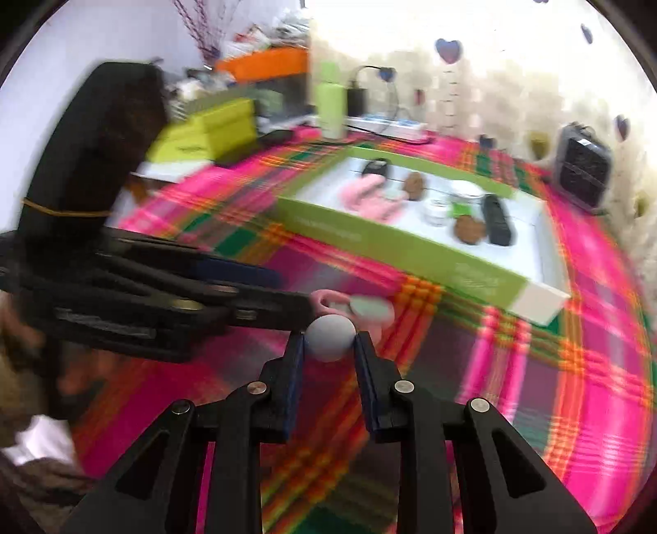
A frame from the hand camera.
How far apart are point <394, 417> and point <339, 298> in real space, point to point, in centimeters? Leave out the unit.
Answer: 7.7
i need the depth for point <362, 364>
Report lengths in centimeters. Leave out the unit.
Answer: 9.3
Looking at this photo, is point <217, 249> or point <382, 163> farther from where the picture was taken?
Answer: point <382, 163>
Given point <386, 114> and point <394, 417>, return the one closer to the camera.
Answer: point <394, 417>
Calculate the distance from point <386, 114> to point <382, 163>. Report lengths in centimeters. Leave out the unit.
Answer: 42.2
How far into the scene is point <339, 298>, counting from the camera, in centimeters? Leave out the unit.
Answer: 13.6
Give me the range from the camera to point <146, 210>. Report lengths in centimeters. Leave out the unit.
Answer: 30.5
Distance of point <146, 210> relative to point <217, 249>, in centimeters? Leave out the unit.
Answer: 20.5
